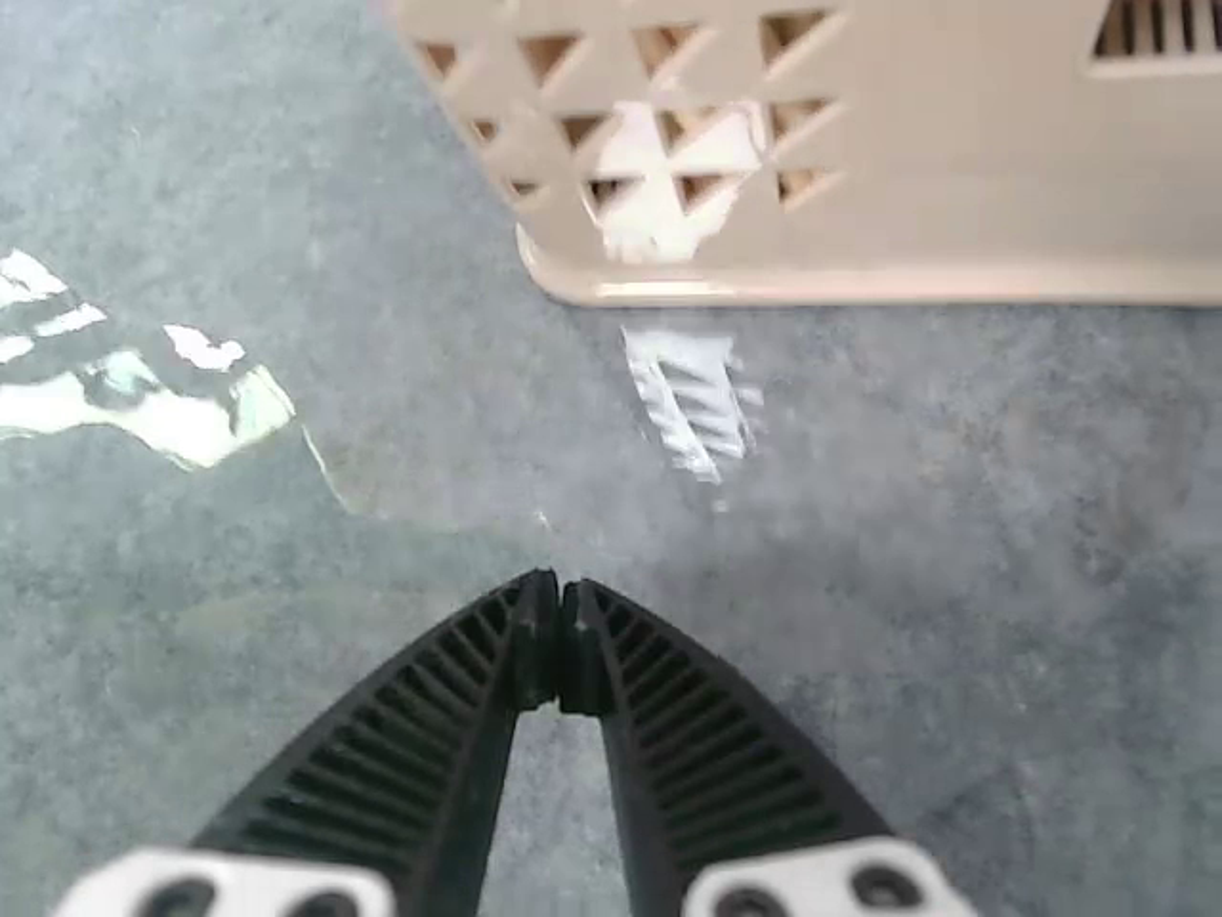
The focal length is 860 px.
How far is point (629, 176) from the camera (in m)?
0.141
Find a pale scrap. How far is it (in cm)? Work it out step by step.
Location: (690, 398)
Edges: (648, 417), (730, 373)
Size in pixels = √((730 − 648)² + (417 − 373)²) = 93 px
True size ≈ 1.8 cm
Distance = focal length × true size / size in pixels = 860 × 1.8 / 93 = 16.6 cm
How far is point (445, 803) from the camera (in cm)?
8.6
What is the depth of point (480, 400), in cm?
18.0
